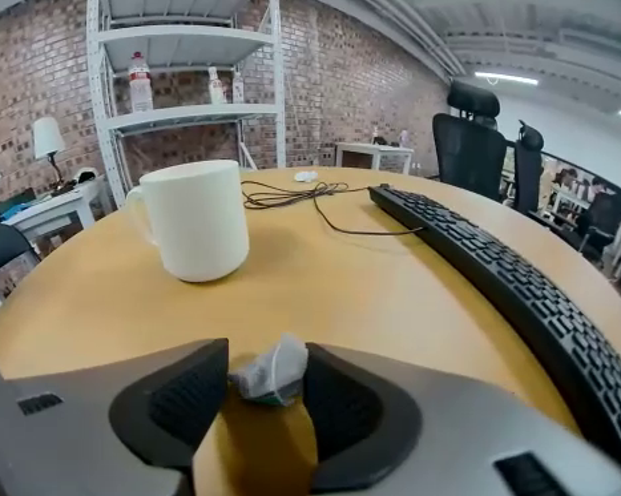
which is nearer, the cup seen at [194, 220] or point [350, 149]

the cup seen at [194, 220]

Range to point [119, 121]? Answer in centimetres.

roughly 51.8 cm

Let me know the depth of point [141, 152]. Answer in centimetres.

roughly 104.7 cm

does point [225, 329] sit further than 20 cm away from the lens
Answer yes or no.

no

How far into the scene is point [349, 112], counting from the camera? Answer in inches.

roughly 83.3 in

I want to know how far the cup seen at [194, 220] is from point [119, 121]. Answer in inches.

roughly 37.6 in

